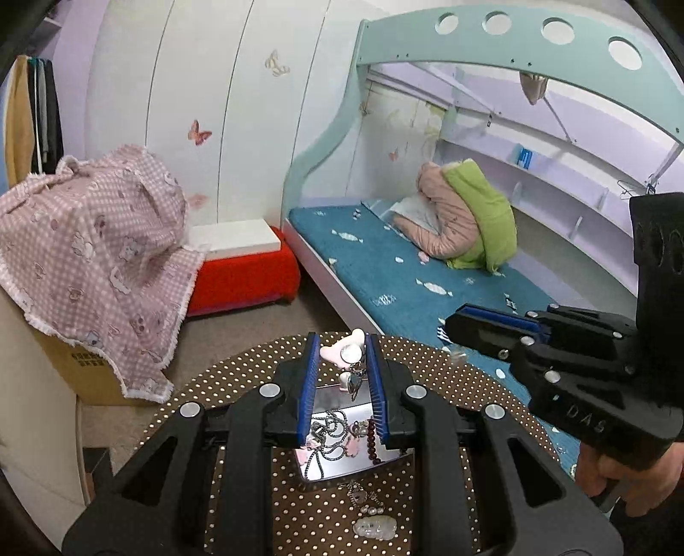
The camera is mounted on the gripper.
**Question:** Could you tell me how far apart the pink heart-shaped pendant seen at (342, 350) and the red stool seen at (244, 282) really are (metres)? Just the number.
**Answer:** 1.155

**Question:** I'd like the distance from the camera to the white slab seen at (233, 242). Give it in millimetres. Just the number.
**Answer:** 1157

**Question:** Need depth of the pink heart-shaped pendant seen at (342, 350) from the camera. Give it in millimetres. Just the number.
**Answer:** 126

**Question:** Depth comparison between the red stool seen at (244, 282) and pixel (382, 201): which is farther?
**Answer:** pixel (382, 201)

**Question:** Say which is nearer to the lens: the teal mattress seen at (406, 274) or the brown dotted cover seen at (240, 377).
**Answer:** brown dotted cover

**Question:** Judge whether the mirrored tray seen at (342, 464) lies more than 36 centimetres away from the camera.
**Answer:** Nope.

